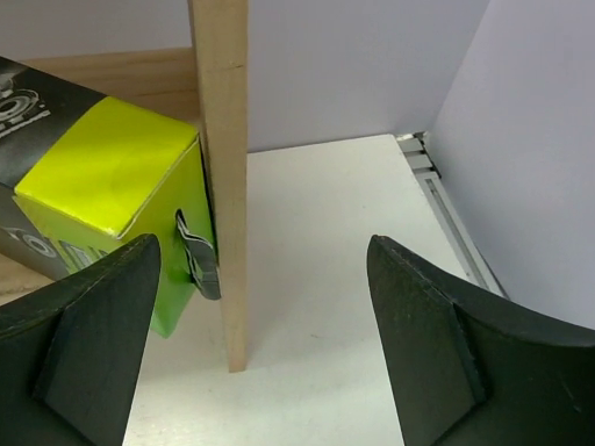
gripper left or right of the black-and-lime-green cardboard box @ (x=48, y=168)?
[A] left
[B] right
[B]
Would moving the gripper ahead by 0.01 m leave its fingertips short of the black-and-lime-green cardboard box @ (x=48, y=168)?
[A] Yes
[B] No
[A]
